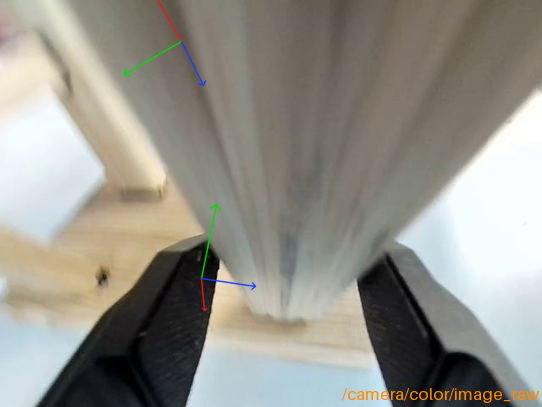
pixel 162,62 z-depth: 1.4 in.
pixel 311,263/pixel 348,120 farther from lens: Pixel 311,263.
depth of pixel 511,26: 1.2 in.
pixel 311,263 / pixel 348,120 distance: 1.6 in.
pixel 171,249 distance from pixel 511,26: 3.1 in.
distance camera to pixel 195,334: 2.9 in.
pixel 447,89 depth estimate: 1.4 in.
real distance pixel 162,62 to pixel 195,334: 2.6 in.
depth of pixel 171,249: 2.9 in.
